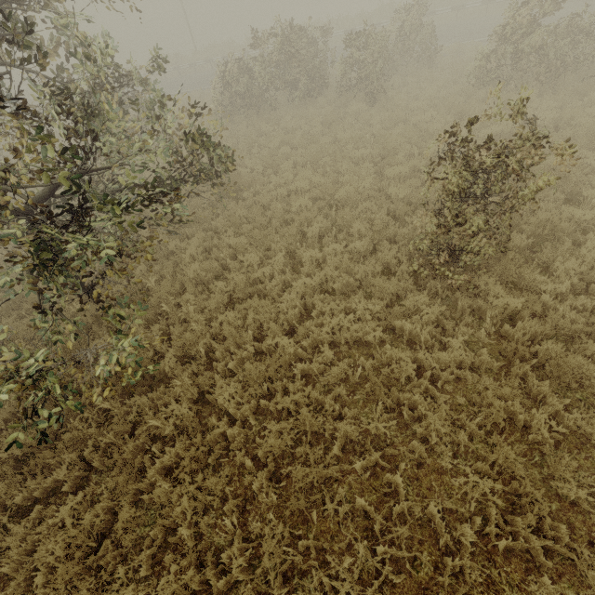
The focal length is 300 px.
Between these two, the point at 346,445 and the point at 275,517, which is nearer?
the point at 275,517

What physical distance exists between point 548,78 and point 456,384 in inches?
539

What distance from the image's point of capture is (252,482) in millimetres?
4125

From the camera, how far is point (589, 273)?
18.2 ft

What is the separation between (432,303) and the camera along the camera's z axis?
560cm

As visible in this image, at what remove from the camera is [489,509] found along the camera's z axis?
3.65m

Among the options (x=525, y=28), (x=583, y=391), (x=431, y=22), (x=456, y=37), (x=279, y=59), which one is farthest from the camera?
(x=456, y=37)

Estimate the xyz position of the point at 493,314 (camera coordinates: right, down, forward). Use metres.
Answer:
(3.49, 0.31, 5.31)

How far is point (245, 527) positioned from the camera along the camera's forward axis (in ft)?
13.5

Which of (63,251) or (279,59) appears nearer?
(63,251)

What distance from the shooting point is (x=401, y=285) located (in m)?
6.23

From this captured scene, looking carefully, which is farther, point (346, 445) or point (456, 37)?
point (456, 37)

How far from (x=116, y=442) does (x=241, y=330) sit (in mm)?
2842

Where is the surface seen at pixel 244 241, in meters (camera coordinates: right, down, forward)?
(-1.42, -1.50, 7.93)

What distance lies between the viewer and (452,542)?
11.1 ft

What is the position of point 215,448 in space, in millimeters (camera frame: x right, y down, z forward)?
(-1297, 2382, 4691)

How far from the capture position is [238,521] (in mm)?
4195

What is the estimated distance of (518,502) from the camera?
370cm

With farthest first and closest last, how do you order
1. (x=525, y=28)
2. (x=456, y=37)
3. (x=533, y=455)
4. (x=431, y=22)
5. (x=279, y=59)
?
(x=456, y=37) > (x=431, y=22) > (x=279, y=59) > (x=525, y=28) > (x=533, y=455)

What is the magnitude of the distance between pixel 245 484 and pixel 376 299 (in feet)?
12.9

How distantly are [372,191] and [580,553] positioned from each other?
793 centimetres

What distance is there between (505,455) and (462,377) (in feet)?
4.04
